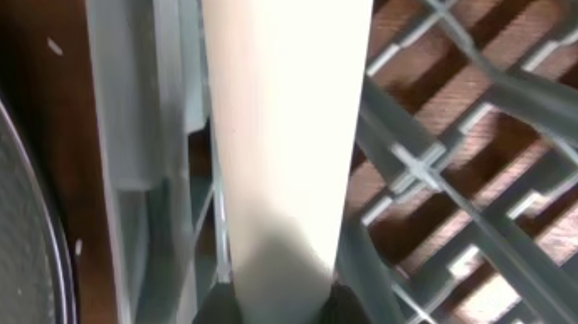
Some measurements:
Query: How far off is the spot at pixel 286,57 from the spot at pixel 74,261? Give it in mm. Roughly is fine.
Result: about 166mm
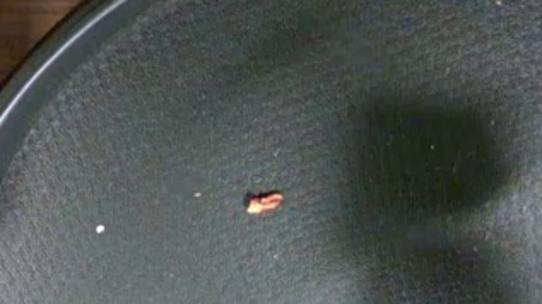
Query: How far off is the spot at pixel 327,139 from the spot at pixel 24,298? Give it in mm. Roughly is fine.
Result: about 133mm
